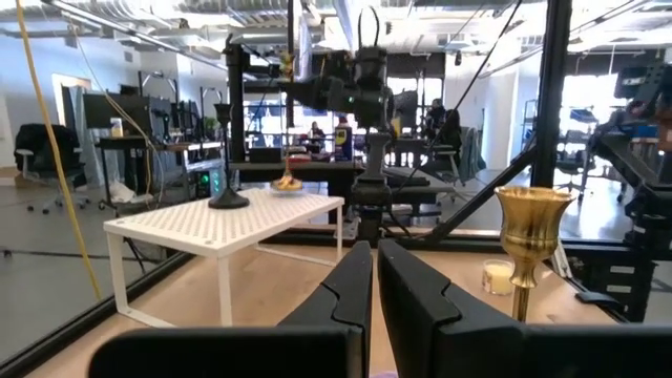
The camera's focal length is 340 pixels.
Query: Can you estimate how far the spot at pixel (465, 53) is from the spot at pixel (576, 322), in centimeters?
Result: That's roughly 543.3cm.
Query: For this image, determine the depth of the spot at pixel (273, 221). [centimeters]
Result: 48.7cm or so.
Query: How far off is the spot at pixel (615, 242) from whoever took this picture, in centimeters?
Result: The camera is 74.7cm from the spot at pixel (615, 242).
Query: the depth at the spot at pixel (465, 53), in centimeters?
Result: It's roughly 514.1cm from the lens.
